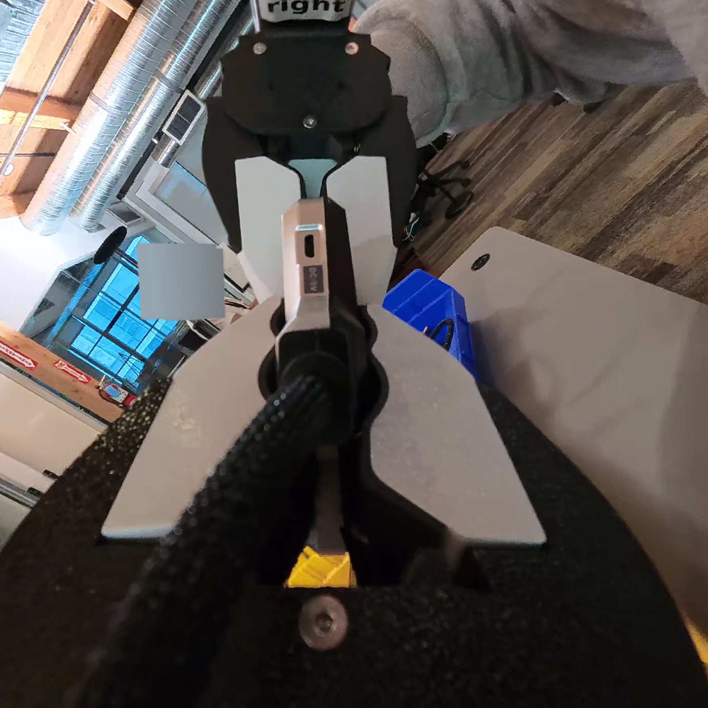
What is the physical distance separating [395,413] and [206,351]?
1.92 inches

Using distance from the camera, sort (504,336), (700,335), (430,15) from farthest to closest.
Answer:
(504,336), (700,335), (430,15)

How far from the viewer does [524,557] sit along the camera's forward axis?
0.211 feet

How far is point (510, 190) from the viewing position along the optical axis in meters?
2.562

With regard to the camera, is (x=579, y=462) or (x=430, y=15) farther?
(x=579, y=462)

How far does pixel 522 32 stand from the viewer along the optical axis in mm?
303

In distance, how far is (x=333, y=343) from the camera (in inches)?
3.35

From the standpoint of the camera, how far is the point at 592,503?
0.072 m

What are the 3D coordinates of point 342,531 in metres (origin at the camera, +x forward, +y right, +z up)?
(0.094, -0.003, -0.040)

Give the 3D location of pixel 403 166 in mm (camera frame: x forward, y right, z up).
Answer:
(174, 20, 80)

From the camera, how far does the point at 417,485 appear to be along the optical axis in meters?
0.073

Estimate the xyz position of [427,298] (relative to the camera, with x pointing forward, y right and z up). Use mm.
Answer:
(581, 97, 78)

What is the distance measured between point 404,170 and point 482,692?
0.171 metres

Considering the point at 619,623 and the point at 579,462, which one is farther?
the point at 579,462

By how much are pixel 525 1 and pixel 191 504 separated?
1.250ft

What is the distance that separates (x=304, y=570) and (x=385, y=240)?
34.2cm

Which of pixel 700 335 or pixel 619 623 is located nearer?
pixel 619 623

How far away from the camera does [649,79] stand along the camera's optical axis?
0.314m

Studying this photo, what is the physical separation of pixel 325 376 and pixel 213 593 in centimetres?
4.0

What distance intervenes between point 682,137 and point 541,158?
2.961ft

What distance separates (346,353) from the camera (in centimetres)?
8.6

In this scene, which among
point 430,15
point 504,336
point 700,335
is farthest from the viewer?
point 504,336

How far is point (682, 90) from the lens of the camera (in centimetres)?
185.8
